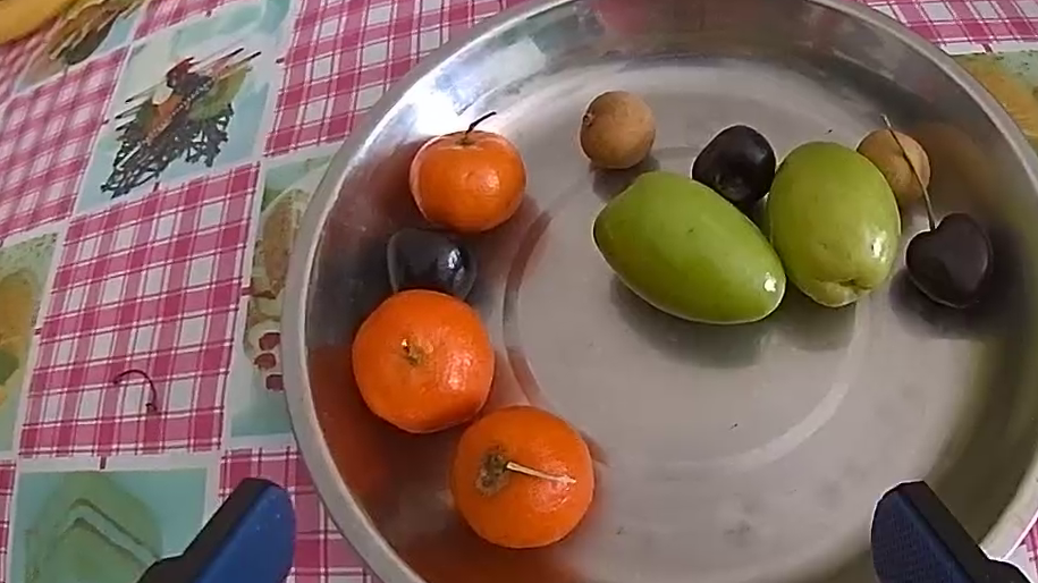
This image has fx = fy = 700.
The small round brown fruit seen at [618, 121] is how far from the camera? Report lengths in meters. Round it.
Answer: 0.23 m
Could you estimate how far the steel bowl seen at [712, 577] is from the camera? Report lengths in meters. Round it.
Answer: 0.17 m
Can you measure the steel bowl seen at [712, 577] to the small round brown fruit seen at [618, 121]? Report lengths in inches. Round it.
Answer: 6 in
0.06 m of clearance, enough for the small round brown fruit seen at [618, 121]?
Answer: yes
